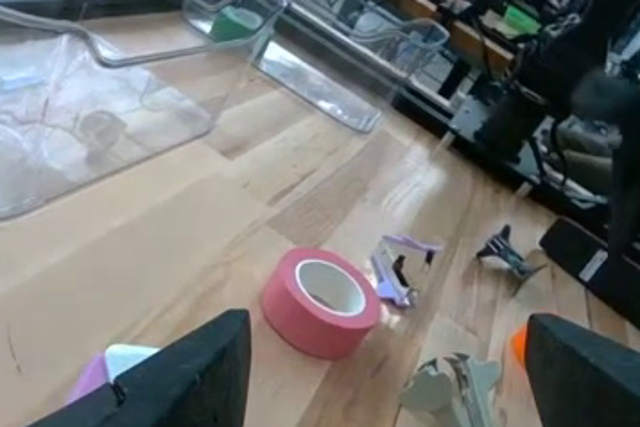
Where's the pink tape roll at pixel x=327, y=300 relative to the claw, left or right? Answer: left
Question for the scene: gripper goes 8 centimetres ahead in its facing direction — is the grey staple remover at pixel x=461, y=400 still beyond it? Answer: yes
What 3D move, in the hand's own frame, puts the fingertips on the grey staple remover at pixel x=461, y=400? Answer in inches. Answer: 2 right, 5 down, 6 forward
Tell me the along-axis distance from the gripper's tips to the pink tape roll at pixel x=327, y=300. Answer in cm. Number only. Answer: 20
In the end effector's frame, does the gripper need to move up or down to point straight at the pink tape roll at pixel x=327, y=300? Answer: down
